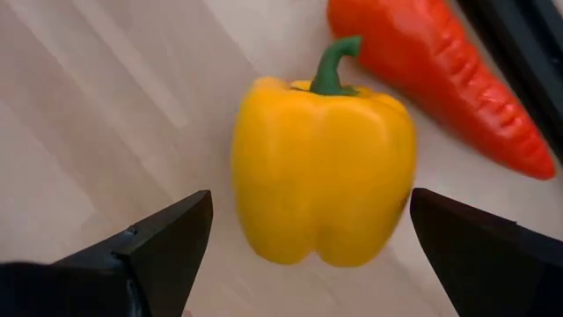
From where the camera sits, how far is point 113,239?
0.221 ft

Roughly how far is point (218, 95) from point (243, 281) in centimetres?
11.9

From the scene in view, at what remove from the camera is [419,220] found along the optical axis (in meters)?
0.10

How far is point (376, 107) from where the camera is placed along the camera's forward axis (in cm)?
9.5

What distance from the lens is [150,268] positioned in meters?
0.07

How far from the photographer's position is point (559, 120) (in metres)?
0.13

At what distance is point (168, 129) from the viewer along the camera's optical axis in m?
0.17

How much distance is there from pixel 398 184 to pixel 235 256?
122 mm

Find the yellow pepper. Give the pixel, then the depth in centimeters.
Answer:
(323, 170), 9.6 centimeters

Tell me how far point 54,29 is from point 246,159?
16.1 centimetres

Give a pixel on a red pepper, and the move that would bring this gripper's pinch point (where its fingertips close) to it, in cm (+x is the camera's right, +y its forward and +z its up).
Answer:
(440,80), offset (5.6, 1.0, 5.2)

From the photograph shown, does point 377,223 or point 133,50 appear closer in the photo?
point 377,223

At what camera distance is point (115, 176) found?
0.600 ft

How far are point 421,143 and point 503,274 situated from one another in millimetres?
96

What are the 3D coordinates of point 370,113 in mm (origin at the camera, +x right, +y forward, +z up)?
(30, 93, 16)

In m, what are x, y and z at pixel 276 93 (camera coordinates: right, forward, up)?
(-0.001, 0.099, 0.023)

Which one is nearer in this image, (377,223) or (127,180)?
(377,223)

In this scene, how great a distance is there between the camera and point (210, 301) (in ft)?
0.63

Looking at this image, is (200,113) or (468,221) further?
(200,113)
